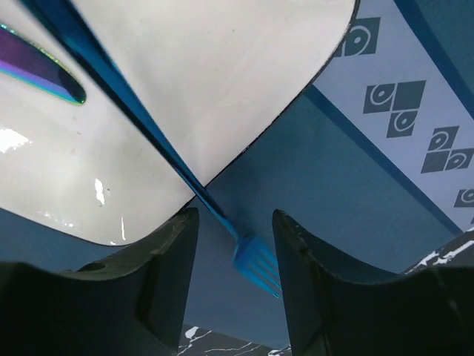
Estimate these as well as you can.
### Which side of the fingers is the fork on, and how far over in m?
0.013 right

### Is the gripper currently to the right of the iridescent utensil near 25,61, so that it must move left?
Yep.

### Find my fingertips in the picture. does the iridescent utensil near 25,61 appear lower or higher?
Higher.

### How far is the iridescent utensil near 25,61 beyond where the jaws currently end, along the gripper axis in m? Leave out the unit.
0.020

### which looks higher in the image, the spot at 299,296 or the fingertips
The fingertips.

